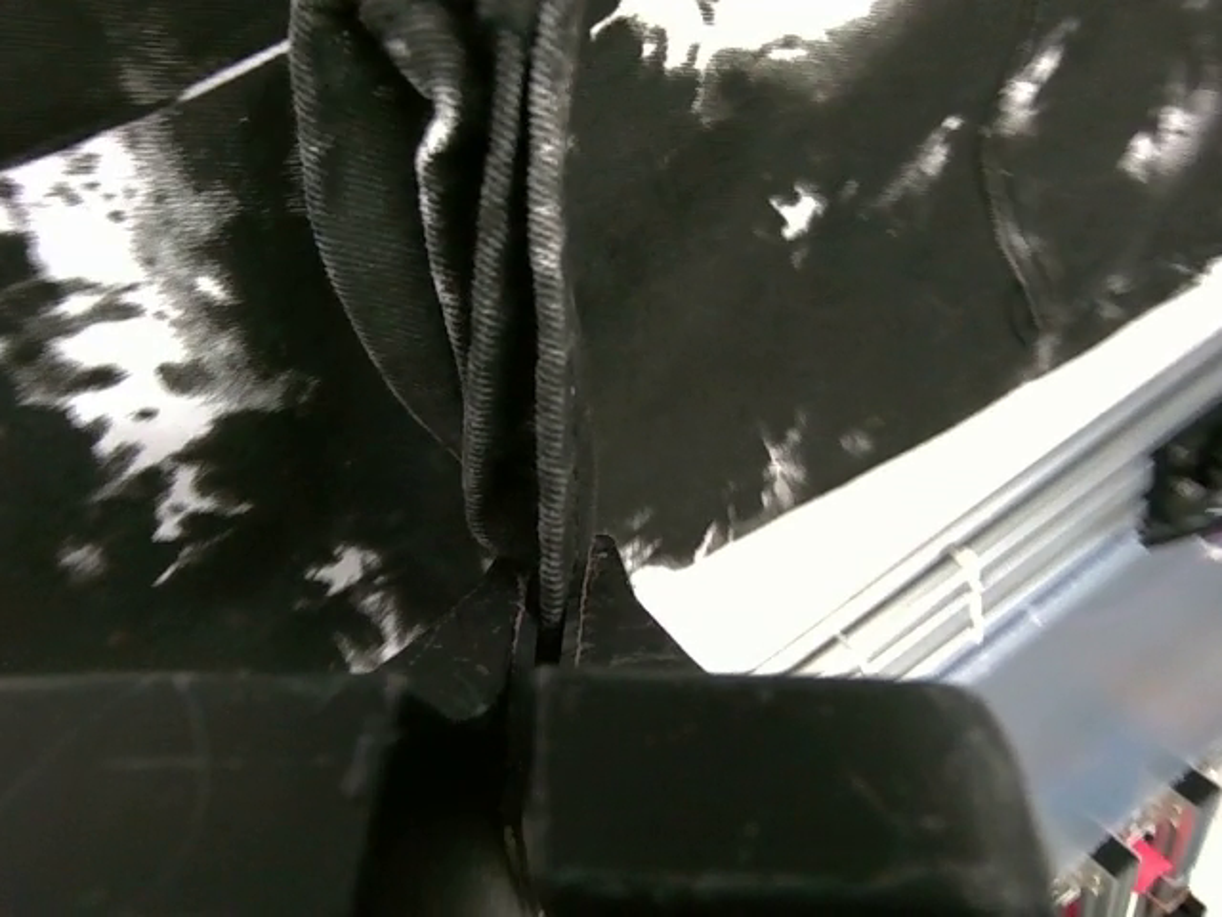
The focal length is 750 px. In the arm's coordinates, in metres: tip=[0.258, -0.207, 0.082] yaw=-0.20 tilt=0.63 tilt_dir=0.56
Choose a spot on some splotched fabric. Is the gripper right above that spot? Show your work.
Splotched fabric: pixel (854, 214)
Spot straight below the gripper: (482, 451)
Error right in the picture ≈ 0.112 m
Error up in the picture ≈ 0.050 m
Picture right, in the arm's axes = (cos(yaw), sin(yaw)) = (cos(-0.20), sin(-0.20)) = (0.980, -0.199)
Picture up, in the arm's axes = (-sin(yaw), cos(yaw)) = (0.199, 0.980)
Move = error right · picture right + error up · picture up = 0.112 · (0.980, -0.199) + 0.050 · (0.199, 0.980) = (0.120, 0.027) m
Goal = tip + move = (0.258, -0.207) + (0.120, 0.027) = (0.378, -0.180) m
Length of the move = √(0.120² + 0.027²) = 0.123 m
Lined up (within 0.02 m)? 0.123 ≥ 0.02, so no
